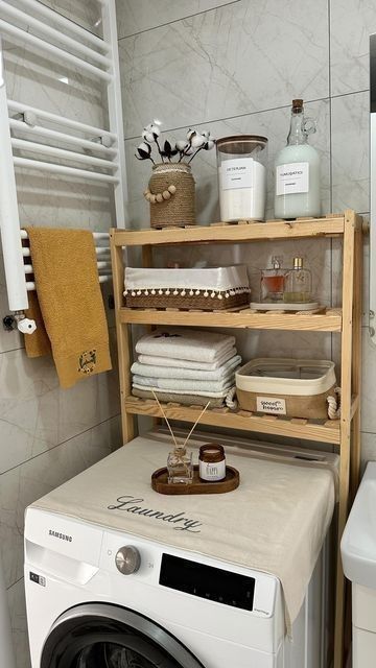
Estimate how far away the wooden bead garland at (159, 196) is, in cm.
135.6
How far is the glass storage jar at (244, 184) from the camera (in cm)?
126.6
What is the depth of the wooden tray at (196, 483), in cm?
118.9
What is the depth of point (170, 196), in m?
1.37
